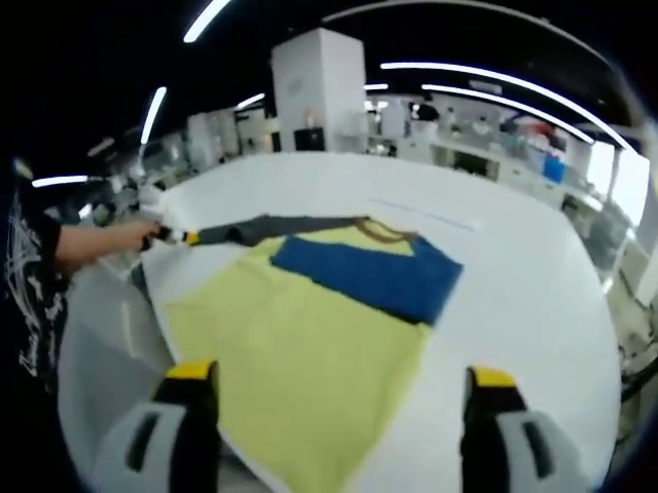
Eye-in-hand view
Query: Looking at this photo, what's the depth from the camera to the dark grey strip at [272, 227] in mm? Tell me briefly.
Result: Close to 475 millimetres.
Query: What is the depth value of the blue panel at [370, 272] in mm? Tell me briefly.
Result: Around 332 millimetres.
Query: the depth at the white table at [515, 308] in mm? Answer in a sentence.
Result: The white table at [515, 308] sits about 248 millimetres away.
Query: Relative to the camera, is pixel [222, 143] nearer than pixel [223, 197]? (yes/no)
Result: no
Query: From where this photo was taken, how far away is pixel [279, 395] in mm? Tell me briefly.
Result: About 193 millimetres from the camera.
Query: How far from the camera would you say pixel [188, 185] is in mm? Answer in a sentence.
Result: Pixel [188, 185] sits about 1137 millimetres away.
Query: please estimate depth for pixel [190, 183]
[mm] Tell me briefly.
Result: About 1192 millimetres.
